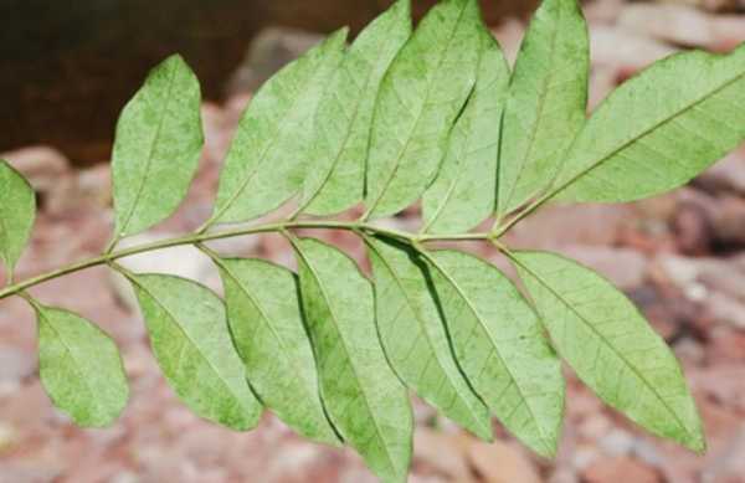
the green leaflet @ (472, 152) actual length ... 2 in.
